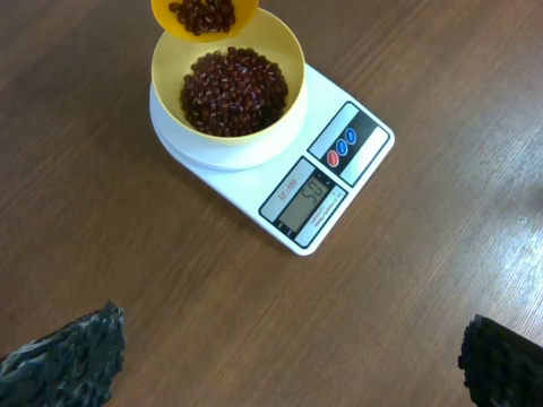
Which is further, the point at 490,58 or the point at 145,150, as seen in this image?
the point at 490,58

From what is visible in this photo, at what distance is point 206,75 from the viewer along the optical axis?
0.33 metres

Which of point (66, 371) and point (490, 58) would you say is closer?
point (66, 371)

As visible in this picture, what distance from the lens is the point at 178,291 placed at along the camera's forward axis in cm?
33.6

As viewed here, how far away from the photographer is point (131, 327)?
0.33 metres

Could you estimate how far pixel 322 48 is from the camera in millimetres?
391

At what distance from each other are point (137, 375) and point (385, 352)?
0.22m

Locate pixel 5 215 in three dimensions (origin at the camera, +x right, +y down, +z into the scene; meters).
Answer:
(-0.242, 0.011, 0.352)

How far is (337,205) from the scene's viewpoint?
13.28 inches

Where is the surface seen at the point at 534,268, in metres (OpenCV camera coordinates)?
(0.259, 0.064, 0.340)

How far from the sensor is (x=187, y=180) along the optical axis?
359 millimetres

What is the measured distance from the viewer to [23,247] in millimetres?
345

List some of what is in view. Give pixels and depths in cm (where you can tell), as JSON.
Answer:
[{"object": "scale display", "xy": [309, 200], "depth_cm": 33.6}, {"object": "scoop", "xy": [206, 15]}]

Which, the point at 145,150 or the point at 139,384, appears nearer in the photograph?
the point at 139,384

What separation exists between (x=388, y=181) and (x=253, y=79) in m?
0.16

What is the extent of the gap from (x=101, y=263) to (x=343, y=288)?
0.22 m

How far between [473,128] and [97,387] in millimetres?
401

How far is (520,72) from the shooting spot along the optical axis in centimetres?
38.7
